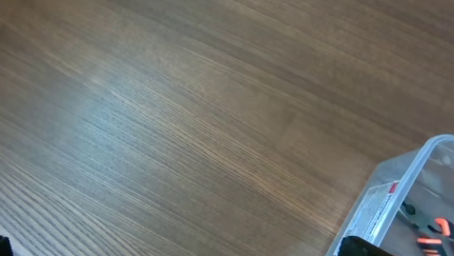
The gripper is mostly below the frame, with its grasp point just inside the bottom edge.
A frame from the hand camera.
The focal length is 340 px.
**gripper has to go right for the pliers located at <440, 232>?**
yes

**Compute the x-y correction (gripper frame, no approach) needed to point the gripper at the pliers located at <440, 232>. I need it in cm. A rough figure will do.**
28 right; 18 down

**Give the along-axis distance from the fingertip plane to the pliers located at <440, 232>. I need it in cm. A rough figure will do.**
21

